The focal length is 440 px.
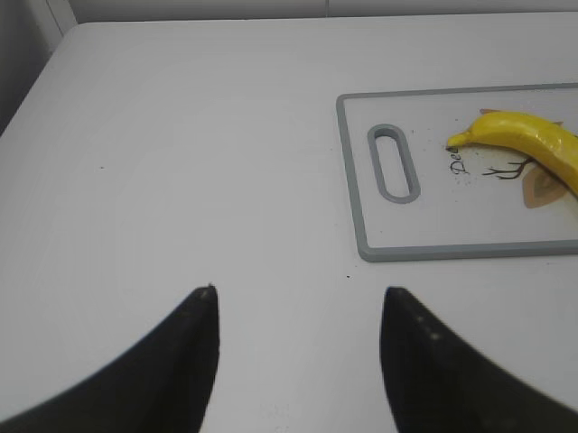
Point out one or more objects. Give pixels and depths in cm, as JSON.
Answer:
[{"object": "board", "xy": [361, 180], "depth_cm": 44.0}, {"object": "banana", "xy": [533, 144], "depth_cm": 43.4}]

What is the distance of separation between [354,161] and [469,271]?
15.4 cm

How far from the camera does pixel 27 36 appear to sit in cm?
63.6

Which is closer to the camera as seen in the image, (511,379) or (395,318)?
(511,379)

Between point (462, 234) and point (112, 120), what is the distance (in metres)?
0.400

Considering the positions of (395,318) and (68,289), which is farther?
(68,289)

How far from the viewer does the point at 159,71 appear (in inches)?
22.72

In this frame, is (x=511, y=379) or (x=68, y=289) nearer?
(x=511, y=379)

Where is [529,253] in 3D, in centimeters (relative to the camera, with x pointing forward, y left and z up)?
(38.6, -20.6, -4.3)

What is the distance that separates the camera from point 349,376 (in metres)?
0.325

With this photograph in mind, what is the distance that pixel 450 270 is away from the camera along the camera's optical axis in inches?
14.95

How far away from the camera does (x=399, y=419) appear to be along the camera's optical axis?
0.104m

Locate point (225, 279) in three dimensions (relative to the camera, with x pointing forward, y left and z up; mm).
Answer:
(379, 56, -65)

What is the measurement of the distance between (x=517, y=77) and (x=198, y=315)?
56.3 cm

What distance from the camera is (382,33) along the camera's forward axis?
616 mm

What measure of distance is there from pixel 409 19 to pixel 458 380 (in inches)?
25.62

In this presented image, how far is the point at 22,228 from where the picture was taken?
1.379 feet

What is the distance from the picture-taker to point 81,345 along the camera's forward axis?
1.137ft
